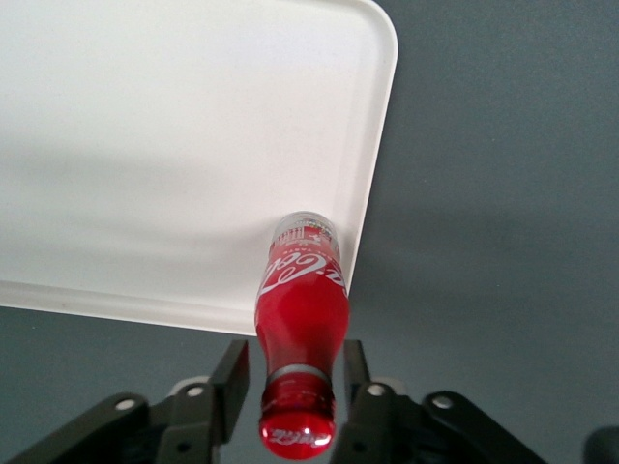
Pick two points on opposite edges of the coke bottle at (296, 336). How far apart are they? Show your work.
Actual size: about 4.1 cm
Opposite edges: (257, 336), (344, 336)
Apparent size = 344 - 257 = 87 px
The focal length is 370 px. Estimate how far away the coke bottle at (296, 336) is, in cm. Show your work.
Depth = focal length * actual size / apparent size = 370 * 4.1 / 87 = 17.4 cm
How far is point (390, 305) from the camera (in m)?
0.33
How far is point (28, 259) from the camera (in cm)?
30.3
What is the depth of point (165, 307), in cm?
32.2
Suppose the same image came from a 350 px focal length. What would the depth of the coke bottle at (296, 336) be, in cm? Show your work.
Depth = focal length * actual size / apparent size = 350 * 4.1 / 87 = 16.5 cm
